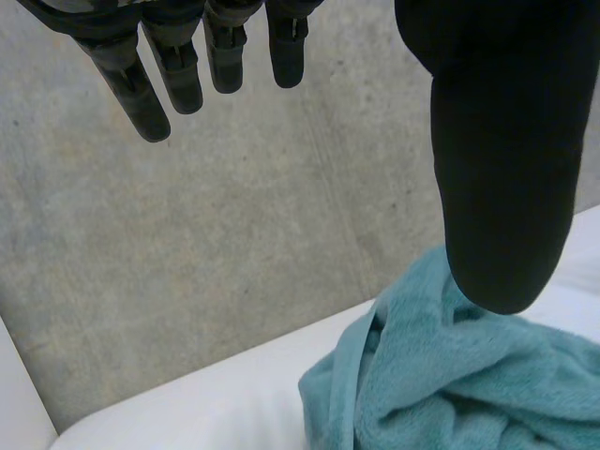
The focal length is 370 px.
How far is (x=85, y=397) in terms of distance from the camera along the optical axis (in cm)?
60.0

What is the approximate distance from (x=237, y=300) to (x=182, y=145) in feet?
0.90

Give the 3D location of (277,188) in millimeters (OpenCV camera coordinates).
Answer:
(-39, -68, 636)

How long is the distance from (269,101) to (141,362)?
0.49 meters

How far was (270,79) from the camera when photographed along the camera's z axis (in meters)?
0.61

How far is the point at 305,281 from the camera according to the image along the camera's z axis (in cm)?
66.1

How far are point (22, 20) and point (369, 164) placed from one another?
58.1 centimetres

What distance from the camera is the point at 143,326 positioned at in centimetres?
61.0

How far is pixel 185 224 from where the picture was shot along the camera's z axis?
60.8 centimetres

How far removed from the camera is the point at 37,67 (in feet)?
1.79

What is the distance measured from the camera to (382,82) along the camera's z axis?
2.163 ft

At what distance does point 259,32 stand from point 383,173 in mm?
323

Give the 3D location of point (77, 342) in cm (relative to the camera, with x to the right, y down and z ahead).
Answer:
(-36.1, 18.5, 59.0)

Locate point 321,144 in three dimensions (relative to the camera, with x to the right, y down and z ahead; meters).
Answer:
(0.035, -0.146, 0.645)

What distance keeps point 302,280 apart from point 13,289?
457 mm

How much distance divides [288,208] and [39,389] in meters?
0.49

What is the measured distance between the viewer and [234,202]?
0.62 meters

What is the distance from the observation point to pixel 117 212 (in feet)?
1.92
